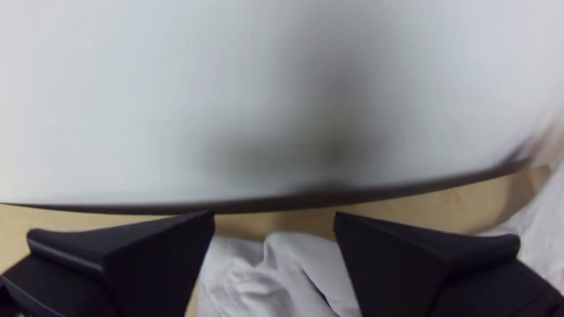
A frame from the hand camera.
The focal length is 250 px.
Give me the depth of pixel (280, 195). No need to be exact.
That's 24 centimeters.

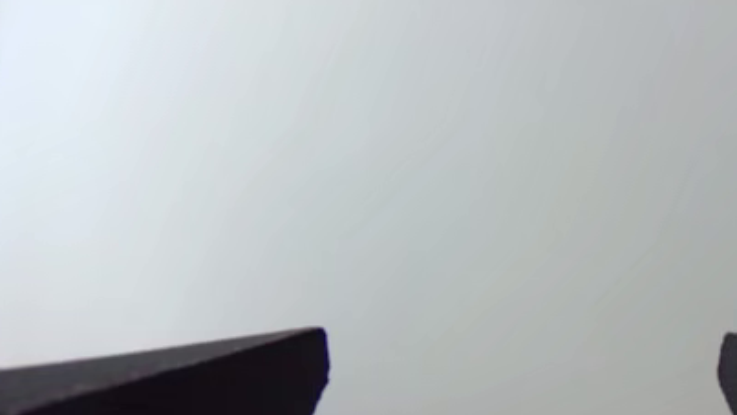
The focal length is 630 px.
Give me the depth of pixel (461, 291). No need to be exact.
That's 55 centimeters.

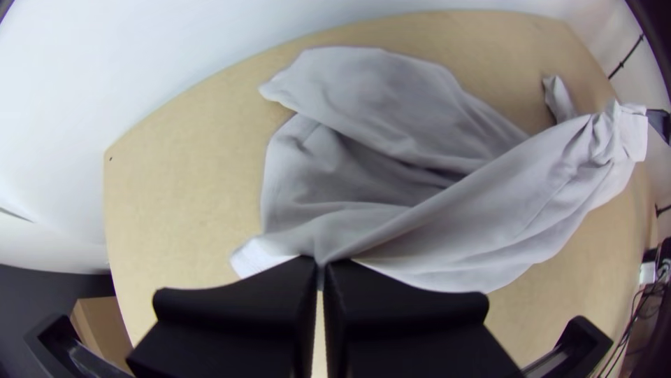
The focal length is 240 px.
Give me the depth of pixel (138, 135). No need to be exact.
That's 28 centimeters.

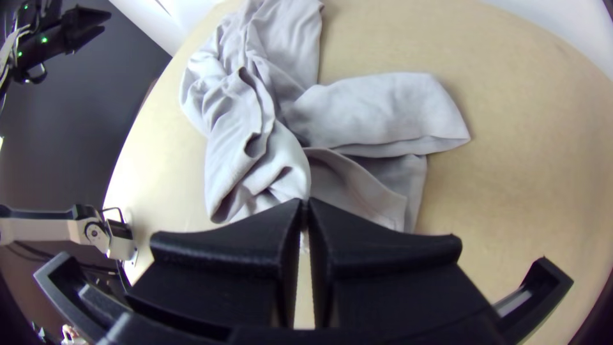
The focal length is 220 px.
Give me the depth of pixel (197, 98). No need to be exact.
That's 31 centimeters.

